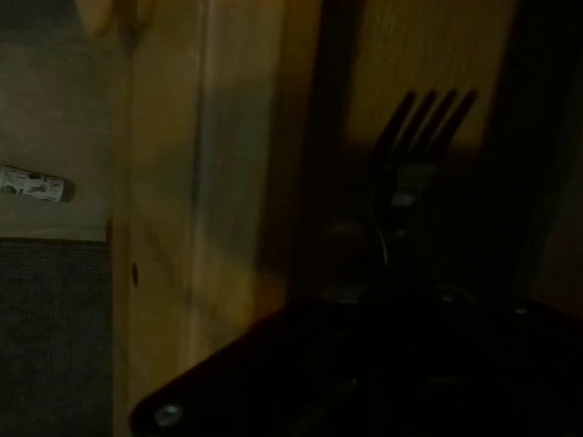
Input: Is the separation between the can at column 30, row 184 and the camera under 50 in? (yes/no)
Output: yes
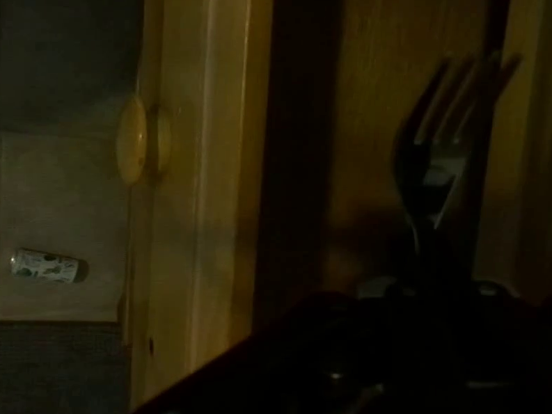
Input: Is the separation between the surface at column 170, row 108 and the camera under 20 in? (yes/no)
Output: yes
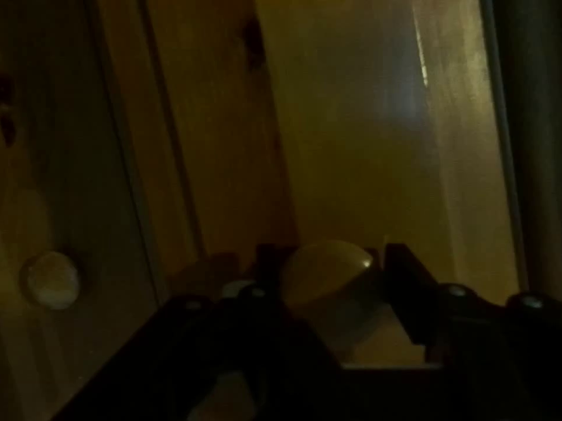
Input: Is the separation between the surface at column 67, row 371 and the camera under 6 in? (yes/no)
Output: no
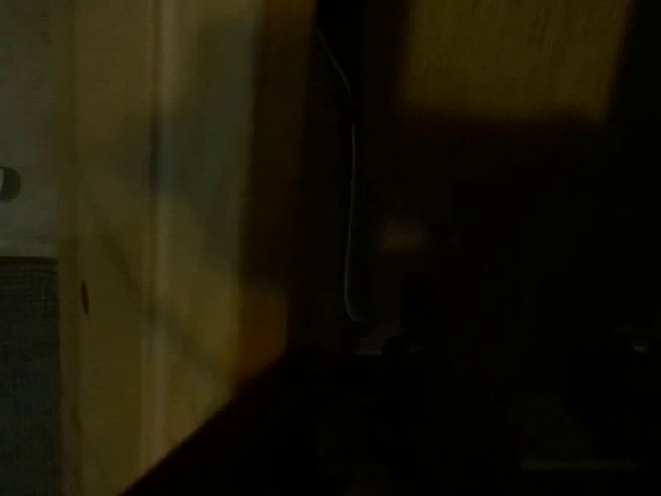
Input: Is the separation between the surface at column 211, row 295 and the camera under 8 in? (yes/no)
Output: yes
